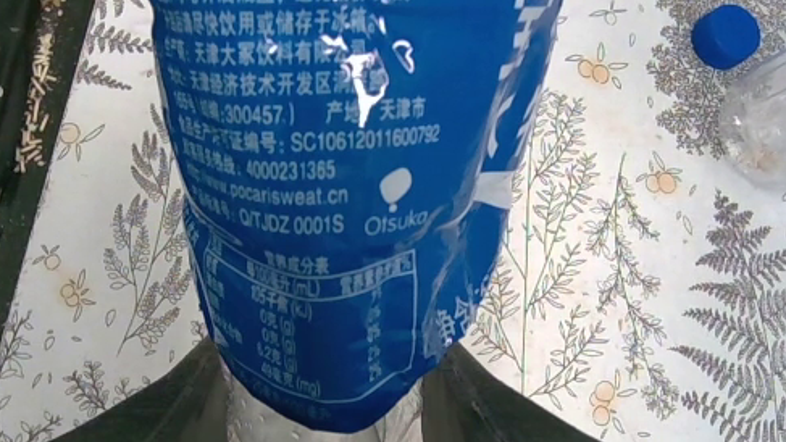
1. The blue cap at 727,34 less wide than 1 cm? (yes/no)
no
